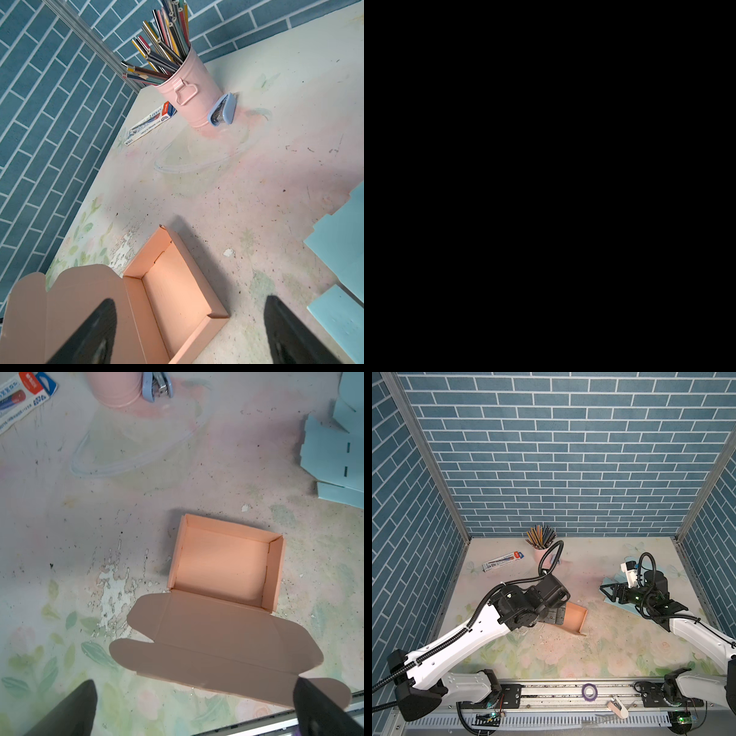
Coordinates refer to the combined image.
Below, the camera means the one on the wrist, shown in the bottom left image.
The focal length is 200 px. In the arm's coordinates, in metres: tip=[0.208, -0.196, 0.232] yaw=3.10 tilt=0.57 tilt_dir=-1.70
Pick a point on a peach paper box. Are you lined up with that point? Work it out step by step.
Peach paper box: at (221, 564)
Going straight down, the gripper lands at: (183, 620)
Error right in the image ≈ 0.062 m
Error up in the image ≈ 0.083 m
Image right, in the arm's axes = (cos(yaw), sin(yaw)) = (cos(3.10), sin(3.10)) = (-0.999, 0.042)
Image up, in the arm's axes = (-sin(yaw), cos(yaw)) = (-0.042, -0.999)
Move = error right × image right + error up × image up = 0.062 × (-0.999, 0.042) + 0.083 × (-0.042, -0.999) = (-0.065, -0.080) m
Goal = tip + move = (0.208, -0.196) + (-0.065, -0.080) = (0.143, -0.276) m
Distance to move = √((-0.065)² + (-0.080)²) = 0.103 m
Lined up (within 0.02 m)? 0.103 ≥ 0.02, so no
